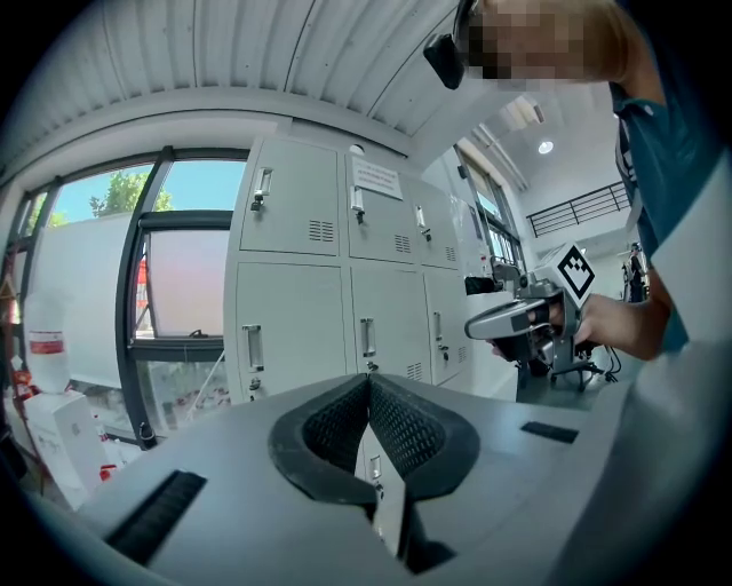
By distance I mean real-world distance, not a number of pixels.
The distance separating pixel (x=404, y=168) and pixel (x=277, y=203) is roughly 154.4 centimeters.
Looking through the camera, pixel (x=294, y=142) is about 46.3 centimeters away.
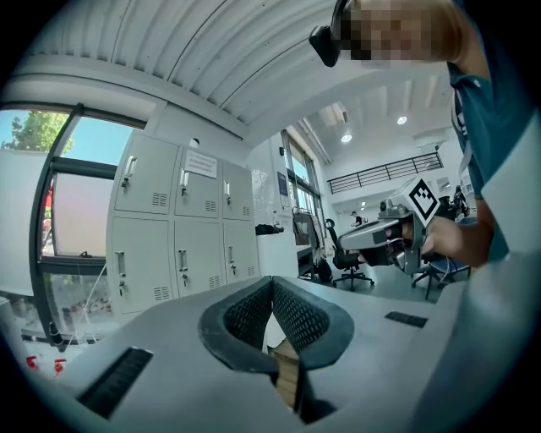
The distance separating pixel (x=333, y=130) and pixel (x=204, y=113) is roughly 566.3 centimeters.
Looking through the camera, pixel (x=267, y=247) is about 103.1 centimeters away.
